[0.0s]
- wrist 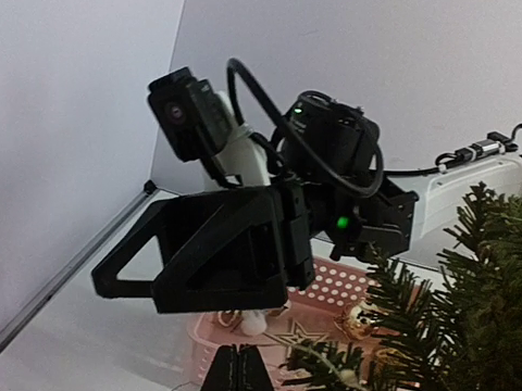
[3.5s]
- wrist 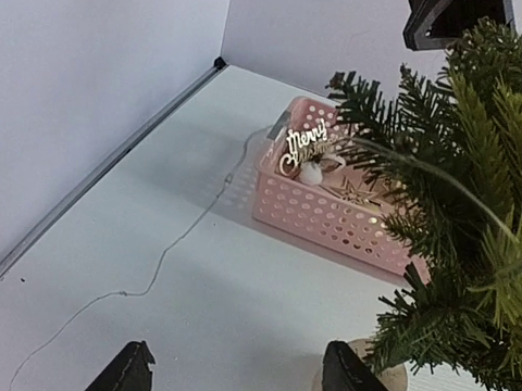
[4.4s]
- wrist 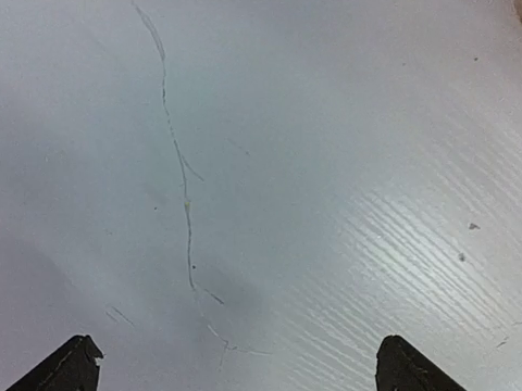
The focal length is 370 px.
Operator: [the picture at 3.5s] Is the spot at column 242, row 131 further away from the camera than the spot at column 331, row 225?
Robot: yes
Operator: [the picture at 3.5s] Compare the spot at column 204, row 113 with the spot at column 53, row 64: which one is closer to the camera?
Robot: the spot at column 53, row 64
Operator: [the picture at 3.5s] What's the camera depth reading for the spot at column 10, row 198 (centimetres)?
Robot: 32.6 centimeters
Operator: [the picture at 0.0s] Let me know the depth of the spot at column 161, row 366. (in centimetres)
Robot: 37.1 centimeters
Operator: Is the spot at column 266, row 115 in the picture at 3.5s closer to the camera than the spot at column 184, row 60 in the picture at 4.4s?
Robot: no
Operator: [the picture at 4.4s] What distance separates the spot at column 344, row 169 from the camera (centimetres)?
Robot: 17.3 centimeters
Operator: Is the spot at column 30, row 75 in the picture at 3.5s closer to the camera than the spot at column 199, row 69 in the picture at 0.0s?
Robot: yes
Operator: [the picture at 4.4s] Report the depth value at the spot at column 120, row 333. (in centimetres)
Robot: 16.1 centimeters
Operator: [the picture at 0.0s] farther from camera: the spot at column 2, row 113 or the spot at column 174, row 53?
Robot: the spot at column 174, row 53
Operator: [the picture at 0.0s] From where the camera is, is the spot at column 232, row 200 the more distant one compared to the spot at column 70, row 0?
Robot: no
